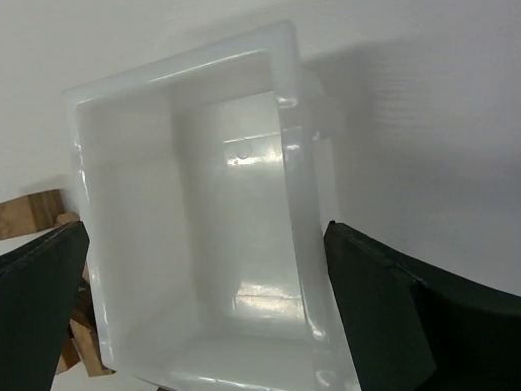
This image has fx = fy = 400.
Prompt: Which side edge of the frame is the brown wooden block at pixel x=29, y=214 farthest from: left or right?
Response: right

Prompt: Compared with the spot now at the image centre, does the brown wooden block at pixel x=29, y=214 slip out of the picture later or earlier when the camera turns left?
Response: later

